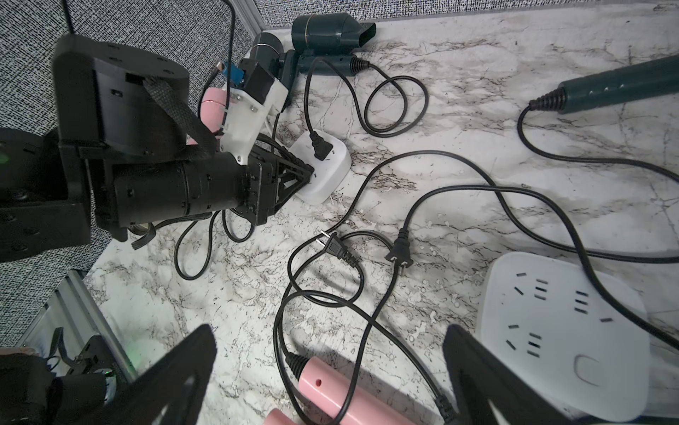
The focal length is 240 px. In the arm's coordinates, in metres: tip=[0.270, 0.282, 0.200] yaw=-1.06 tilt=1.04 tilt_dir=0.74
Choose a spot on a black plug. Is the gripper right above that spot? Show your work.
Black plug: at (399, 254)
Spot straight below the gripper: (396, 351)
Gap right in the picture ≈ 0.017 m
Gap up in the picture ≈ 0.088 m
Picture right, in the arm's axes = (cos(yaw), sin(yaw)) = (cos(-1.06), sin(-1.06)) = (0.489, -0.872)
Picture up, in the arm's axes = (-sin(yaw), cos(yaw)) = (0.872, 0.489)
Move = gap right × picture right + gap up × picture up = 0.017 × (0.489, -0.872) + 0.088 × (0.872, 0.489) = (0.085, 0.028) m
Target = tip + move = (0.270, 0.282) + (0.085, 0.028) = (0.355, 0.310) m
Distance to move = √(0.085² + 0.028²) = 0.089 m
Lined up (within 0.02 m)? 0.089 ≥ 0.02, so no
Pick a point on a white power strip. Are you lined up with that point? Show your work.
White power strip: at (550, 328)
Spot straight below the gripper: (396, 351)
Gap right in the picture ≈ 0.127 m
Gap up in the picture ≈ 0.015 m
Picture right, in the arm's axes = (cos(yaw), sin(yaw)) = (cos(-1.06), sin(-1.06)) = (0.489, -0.872)
Picture up, in the arm's axes = (-sin(yaw), cos(yaw)) = (0.872, 0.489)
Move = gap right × picture right + gap up × picture up = 0.127 × (0.489, -0.872) + 0.015 × (0.872, 0.489) = (0.075, -0.103) m
Target = tip + move = (0.270, 0.282) + (0.075, -0.103) = (0.345, 0.179) m
Distance to move = √(0.075² + (-0.103)²) = 0.127 m
Lined up (within 0.02 m)? 0.127 ≥ 0.02, so no
